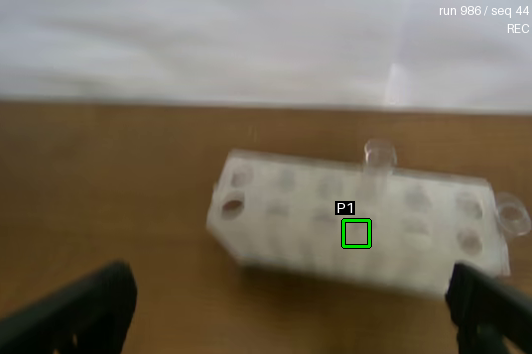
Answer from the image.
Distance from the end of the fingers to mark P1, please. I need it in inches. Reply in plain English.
Measured at the fingertips, my distance to mark P1 is 4 in.
